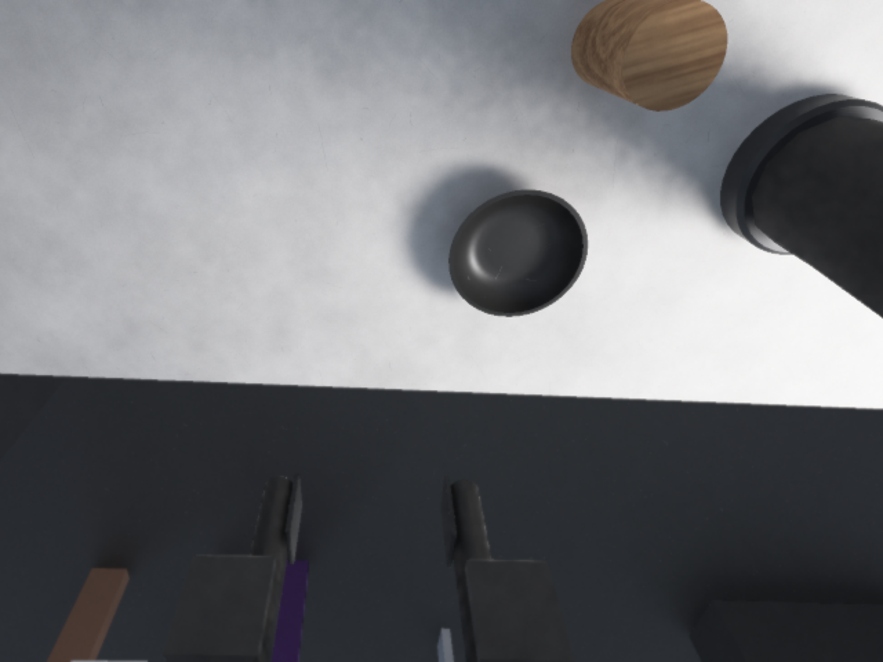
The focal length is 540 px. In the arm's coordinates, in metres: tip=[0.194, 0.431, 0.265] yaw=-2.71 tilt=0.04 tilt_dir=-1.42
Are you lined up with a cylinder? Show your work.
Cylinder: pixel (650, 50)
Where the gripper would land: (371, 205)
Offset right in the picture ≈ 0.116 m
Offset up in the picture ≈ 0.093 m
Picture right, in the arm's axes = (cos(yaw), sin(yaw)) = (cos(-2.71), sin(-2.71)) = (-0.908, -0.418)
Picture up, in the arm's axes = (-sin(yaw), cos(yaw)) = (0.418, -0.908)
Move = offset right × picture right + offset up × picture up = 0.116 × (-0.908, -0.418) + 0.093 × (0.418, -0.908) = (-0.066, -0.133) m
New position = tip + move = (0.194, 0.431) + (-0.066, -0.133) = (0.128, 0.298) m
Length of the move = √((-0.066)² + (-0.133)²) = 0.148 m
Lined up (within 0.02 m)? 0.148 ≥ 0.02, so no
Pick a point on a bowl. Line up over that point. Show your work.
Bowl: pixel (518, 253)
Where the gripper would land: (371, 205)
Offset right in the picture ≈ 0.094 m
Offset up in the picture ≈ -0.029 m
Picture right, in the arm's axes = (cos(yaw), sin(yaw)) = (cos(-2.71), sin(-2.71)) = (-0.908, -0.418)
Picture up, in the arm's axes = (-sin(yaw), cos(yaw)) = (0.418, -0.908)
Move = offset right × picture right + offset up × picture up = 0.094 × (-0.908, -0.418) + (-0.029) × (0.418, -0.908) = (-0.097, -0.013) m
New position = tip + move = (0.194, 0.431) + (-0.097, -0.013) = (0.097, 0.418) m
Length of the move = √((-0.097)² + (-0.013)²) = 0.098 m
Already lined up (within 0.02 m)? 0.098 ≥ 0.02, so no
